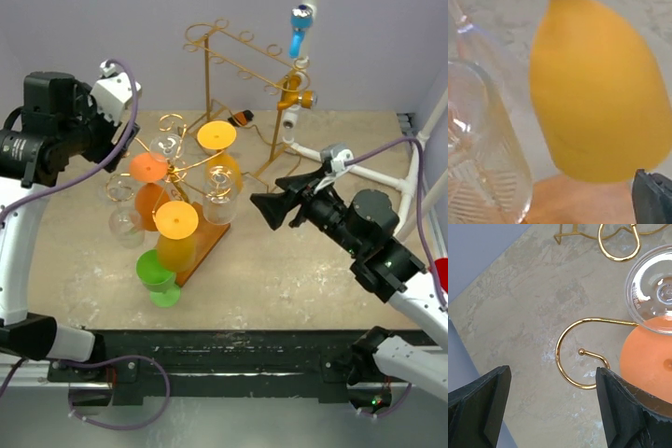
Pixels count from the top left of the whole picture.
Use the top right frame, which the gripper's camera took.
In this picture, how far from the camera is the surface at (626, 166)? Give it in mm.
~311 mm.
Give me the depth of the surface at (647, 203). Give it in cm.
~13.8 cm.
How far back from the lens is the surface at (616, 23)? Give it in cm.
~29.1 cm.
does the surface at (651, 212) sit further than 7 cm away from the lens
Yes.
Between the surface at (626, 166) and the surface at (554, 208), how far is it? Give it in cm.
~20.8 cm.
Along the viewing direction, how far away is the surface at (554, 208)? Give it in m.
~0.503 m.
